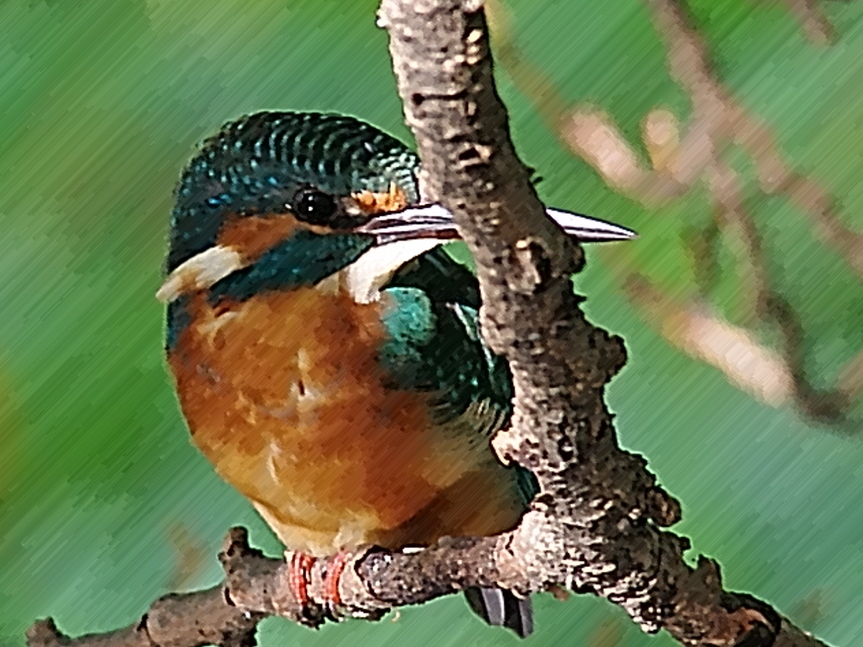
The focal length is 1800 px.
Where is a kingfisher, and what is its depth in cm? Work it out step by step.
Pixel: (338, 345)
Edge pixels: (243, 120), (493, 624)
Apparent size = √((493 - 243)² + (624 - 120)²) = 563 px
Physical size ≈ 11.5 cm
Distance = focal length · physical size / apparent size = 1800 · 11.5 / 563 = 36.8 cm
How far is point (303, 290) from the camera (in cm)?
36.7
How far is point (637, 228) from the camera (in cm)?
37.3
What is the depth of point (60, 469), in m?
0.40
